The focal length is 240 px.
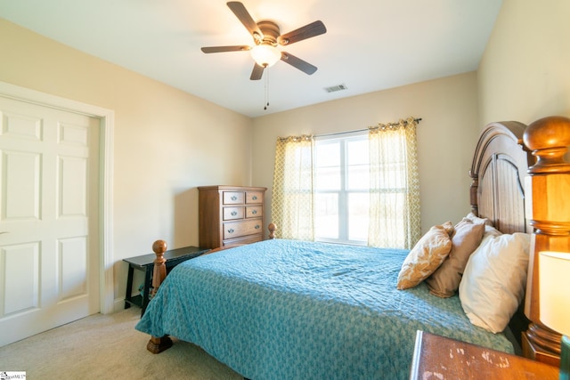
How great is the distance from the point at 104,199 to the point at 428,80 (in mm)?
4113

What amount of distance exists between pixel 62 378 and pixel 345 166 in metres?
3.64

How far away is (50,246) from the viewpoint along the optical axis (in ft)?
7.40

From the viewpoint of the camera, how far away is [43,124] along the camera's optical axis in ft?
7.29

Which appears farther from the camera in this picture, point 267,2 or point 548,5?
point 267,2

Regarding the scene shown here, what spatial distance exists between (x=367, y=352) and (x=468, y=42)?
2829 millimetres

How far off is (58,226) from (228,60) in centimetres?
240

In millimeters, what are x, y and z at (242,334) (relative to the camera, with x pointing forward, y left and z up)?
(1364, 245, -837)

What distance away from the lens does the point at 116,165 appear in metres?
2.63

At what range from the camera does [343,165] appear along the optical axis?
3.72 m

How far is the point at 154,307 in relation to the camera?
179 centimetres

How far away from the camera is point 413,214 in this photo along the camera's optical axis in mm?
3031

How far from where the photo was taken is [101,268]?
252 cm

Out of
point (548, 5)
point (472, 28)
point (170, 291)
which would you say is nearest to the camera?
point (548, 5)

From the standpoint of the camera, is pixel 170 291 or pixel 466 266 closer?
pixel 466 266

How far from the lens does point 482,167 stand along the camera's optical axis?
77.1 inches

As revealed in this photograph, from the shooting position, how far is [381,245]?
10.5ft

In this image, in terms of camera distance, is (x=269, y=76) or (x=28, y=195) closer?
(x=28, y=195)

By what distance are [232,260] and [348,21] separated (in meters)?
2.22

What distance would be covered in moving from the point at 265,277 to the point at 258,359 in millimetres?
432

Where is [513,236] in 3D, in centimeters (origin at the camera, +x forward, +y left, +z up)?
(104, -101, -21)

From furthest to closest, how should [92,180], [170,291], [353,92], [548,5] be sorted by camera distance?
[353,92]
[92,180]
[170,291]
[548,5]

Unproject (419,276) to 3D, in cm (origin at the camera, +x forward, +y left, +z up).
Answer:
(128, -73, -47)
